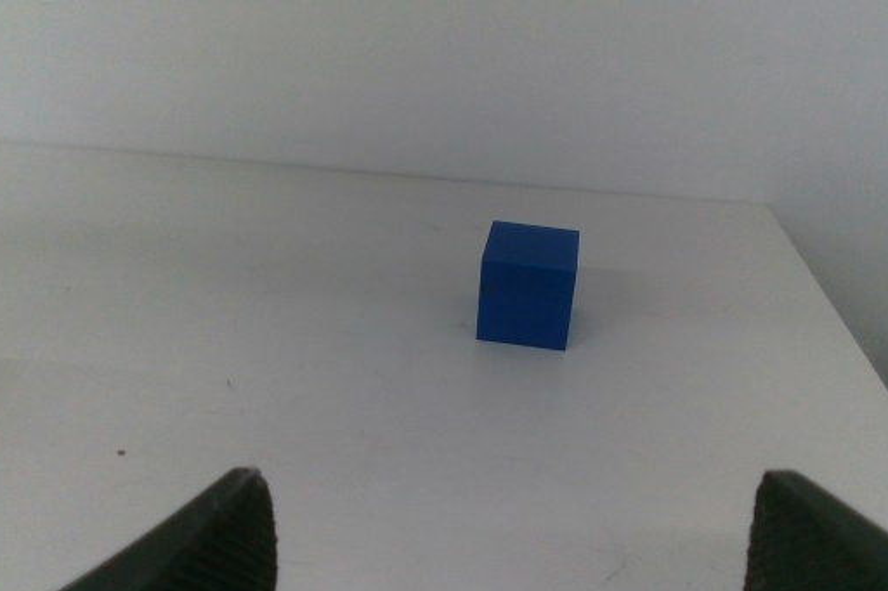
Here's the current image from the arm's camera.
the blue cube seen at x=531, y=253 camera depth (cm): 42.8
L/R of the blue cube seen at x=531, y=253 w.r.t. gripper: right
